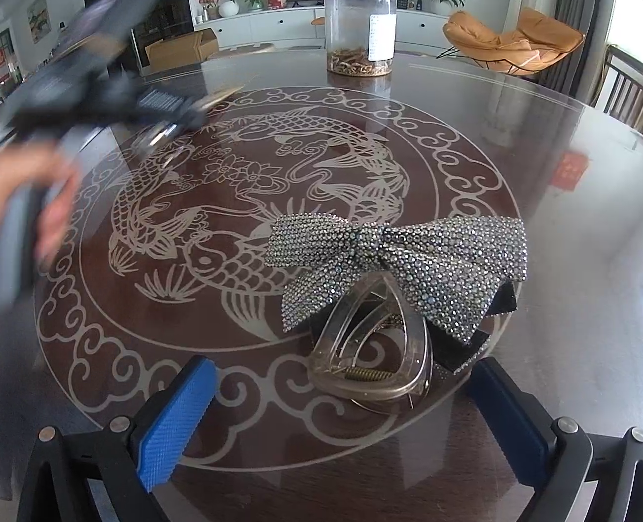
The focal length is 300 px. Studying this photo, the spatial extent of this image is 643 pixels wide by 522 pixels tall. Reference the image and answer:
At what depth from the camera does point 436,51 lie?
2.05m

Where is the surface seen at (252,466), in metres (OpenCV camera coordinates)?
(-0.027, 0.074, 0.091)

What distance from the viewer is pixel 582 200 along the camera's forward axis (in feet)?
0.56

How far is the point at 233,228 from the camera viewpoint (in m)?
0.16

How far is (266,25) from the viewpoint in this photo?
7.212 feet

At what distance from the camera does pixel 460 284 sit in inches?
2.75

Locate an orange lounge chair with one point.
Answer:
[509, 42]

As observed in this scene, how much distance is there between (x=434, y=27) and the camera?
1898 mm

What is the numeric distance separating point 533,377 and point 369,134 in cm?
19.6

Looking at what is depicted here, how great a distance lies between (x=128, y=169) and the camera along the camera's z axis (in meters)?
0.22

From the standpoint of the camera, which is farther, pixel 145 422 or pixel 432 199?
pixel 432 199

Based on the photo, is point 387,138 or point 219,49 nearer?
point 387,138

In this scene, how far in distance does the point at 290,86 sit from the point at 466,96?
0.648 ft

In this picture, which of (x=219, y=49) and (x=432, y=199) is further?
(x=219, y=49)

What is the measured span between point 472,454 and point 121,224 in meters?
0.24

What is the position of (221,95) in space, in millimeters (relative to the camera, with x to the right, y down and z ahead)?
(-116, -188, 295)

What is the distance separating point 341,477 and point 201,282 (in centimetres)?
10.9

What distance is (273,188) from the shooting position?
0.601 ft
